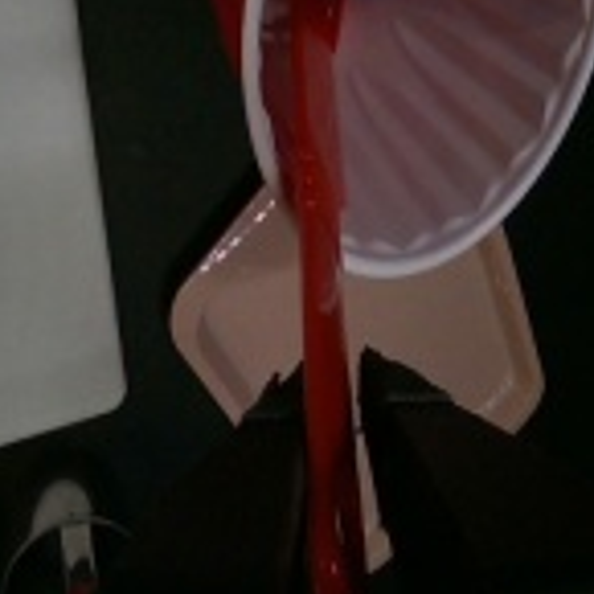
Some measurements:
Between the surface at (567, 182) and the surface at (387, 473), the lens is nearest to the surface at (387, 473).
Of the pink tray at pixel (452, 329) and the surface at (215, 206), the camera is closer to the surface at (215, 206).
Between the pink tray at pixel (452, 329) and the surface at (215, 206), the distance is 16.3 centimetres.
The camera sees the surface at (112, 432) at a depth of 29.6 centimetres.
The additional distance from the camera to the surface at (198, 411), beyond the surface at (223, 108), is 5.8 centimetres.
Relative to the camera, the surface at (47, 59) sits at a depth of 22.0 centimetres.
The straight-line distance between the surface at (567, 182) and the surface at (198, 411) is 22.4 centimetres.
